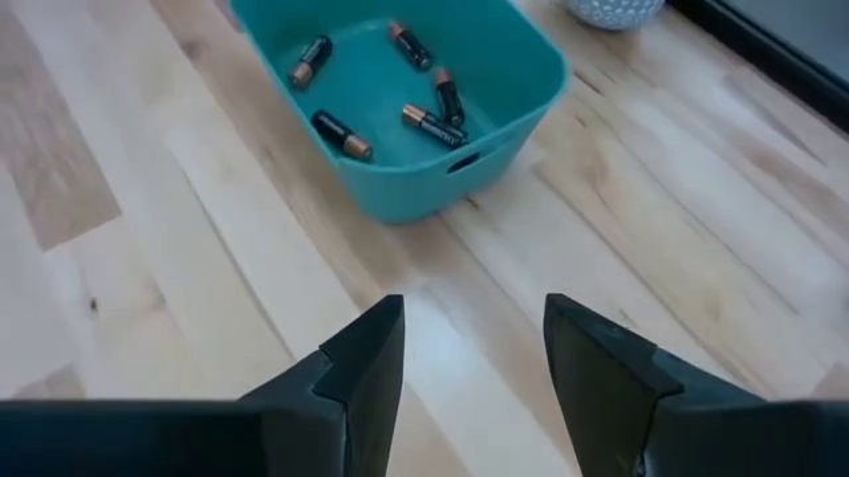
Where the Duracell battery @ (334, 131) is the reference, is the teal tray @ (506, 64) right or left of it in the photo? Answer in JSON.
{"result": "right"}
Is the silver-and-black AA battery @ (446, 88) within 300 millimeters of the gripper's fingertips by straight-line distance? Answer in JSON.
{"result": true}
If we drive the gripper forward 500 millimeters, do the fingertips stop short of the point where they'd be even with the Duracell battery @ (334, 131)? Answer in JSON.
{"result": false}
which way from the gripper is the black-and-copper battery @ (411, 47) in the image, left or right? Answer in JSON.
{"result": "left"}
